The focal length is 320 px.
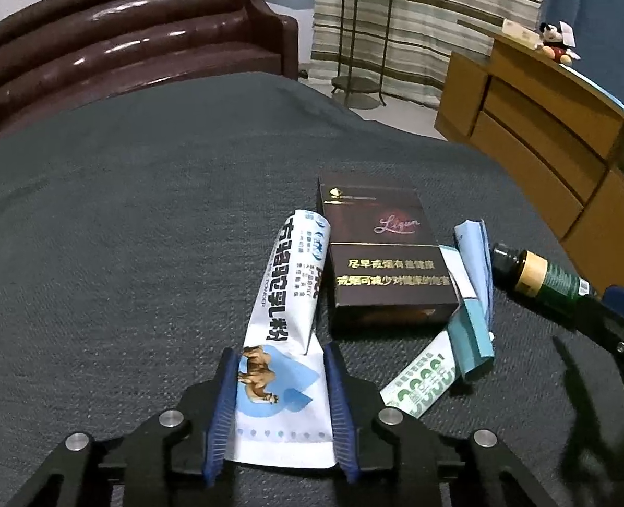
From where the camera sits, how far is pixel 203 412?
74mm

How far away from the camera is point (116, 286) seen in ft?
0.460

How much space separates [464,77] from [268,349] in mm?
1631

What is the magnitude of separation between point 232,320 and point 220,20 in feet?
6.643

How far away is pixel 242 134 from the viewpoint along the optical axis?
0.818 ft

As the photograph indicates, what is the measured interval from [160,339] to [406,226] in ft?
0.403

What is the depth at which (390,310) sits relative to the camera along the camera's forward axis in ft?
0.395

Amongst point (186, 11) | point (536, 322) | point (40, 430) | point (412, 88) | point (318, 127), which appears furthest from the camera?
point (412, 88)

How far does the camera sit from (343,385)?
8.9cm

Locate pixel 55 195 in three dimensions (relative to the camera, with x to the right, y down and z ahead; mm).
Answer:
(-197, -50, 188)

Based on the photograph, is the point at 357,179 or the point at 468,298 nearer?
the point at 468,298

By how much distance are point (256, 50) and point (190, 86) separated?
1.379 m

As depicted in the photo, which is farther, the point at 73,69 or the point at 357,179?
the point at 73,69

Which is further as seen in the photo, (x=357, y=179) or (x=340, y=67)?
(x=340, y=67)

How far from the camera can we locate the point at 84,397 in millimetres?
100

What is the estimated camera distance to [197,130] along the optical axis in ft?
0.901

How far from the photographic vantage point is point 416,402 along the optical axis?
0.349 feet

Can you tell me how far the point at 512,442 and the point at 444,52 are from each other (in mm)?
2051

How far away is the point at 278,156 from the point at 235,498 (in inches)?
8.30

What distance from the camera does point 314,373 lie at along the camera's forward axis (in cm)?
9.9

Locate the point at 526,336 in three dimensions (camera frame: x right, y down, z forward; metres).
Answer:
(0.114, 0.040, 0.138)

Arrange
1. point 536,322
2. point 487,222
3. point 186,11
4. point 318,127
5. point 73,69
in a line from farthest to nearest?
point 186,11 → point 73,69 → point 318,127 → point 487,222 → point 536,322

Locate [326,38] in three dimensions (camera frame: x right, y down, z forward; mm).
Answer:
(131, -1393, 1738)
